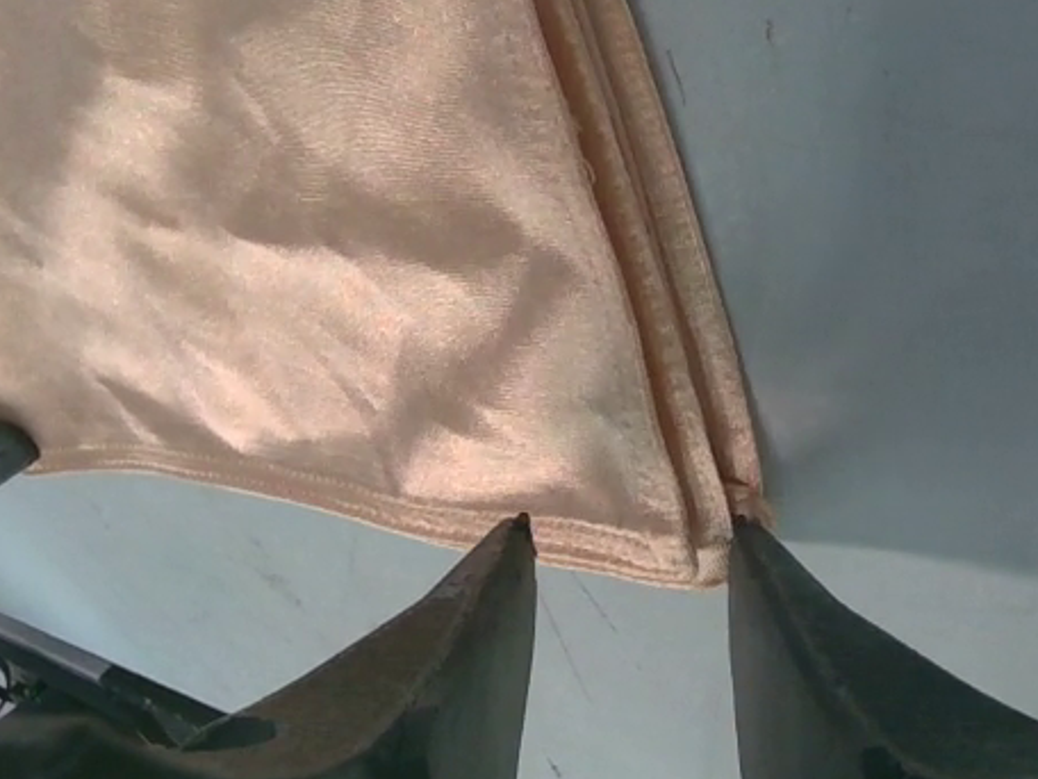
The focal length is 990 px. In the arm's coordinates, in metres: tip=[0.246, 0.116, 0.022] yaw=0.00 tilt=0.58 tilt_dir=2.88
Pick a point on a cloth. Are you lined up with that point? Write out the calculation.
Cloth: pixel (217, 130)
Going straight down, the gripper lands at: (654, 507)
Error right in the picture ≈ -0.084 m
Error up in the picture ≈ 0.041 m
Picture right, in the arm's axes = (cos(yaw), sin(yaw)) = (cos(0.00), sin(0.00)) = (1.000, 0.000)
Picture up, in the arm's axes = (-sin(yaw), cos(yaw)) = (0.000, 1.000)
Move = error right × picture right + error up × picture up = -0.084 × (1.000, 0.000) + 0.041 × (0.000, 1.000) = (-0.084, 0.041) m
Target = tip + move = (0.246, 0.116) + (-0.084, 0.041) = (0.162, 0.157) m
Length of the move = √((-0.084)² + 0.041²) = 0.093 m
Lined up (within 0.02 m)? 0.093 ≥ 0.02, so no
